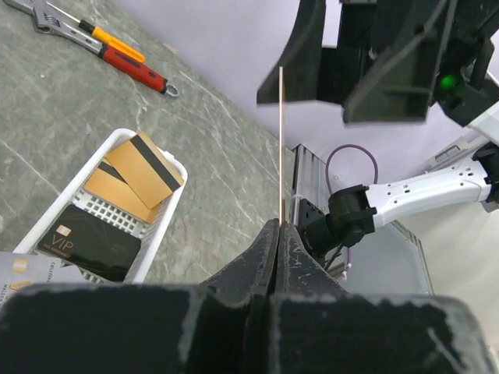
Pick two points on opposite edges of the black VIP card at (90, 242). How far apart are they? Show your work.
Physical size ≈ 5.4 cm
Opposite edges: (78, 265), (102, 220)
Apparent size = √((102 − 78)² + (265 − 220)²) = 51 px
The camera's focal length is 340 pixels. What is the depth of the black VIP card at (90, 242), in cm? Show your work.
Distance from the camera = focal length × physical size ÷ apparent size = 340 × 5.4 ÷ 51 = 36.0 cm
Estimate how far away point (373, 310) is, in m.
0.03
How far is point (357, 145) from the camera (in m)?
0.85
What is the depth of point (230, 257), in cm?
49.8
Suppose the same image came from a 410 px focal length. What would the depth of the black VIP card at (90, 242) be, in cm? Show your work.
Distance from the camera = focal length × physical size ÷ apparent size = 410 × 5.4 ÷ 51 = 43.4 cm
